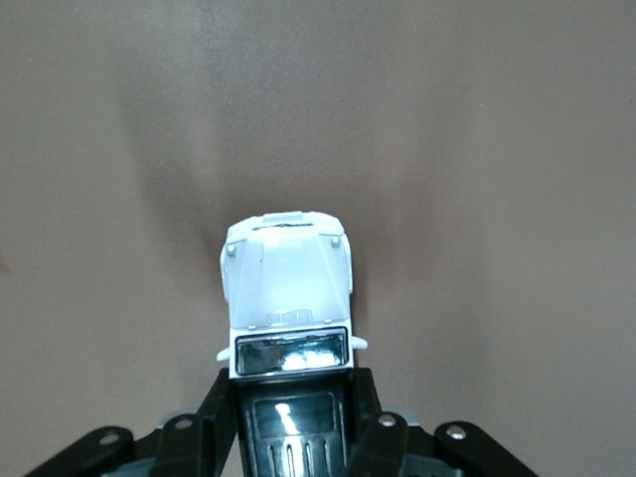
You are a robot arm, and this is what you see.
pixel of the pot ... Not found
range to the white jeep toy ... 5.5 in
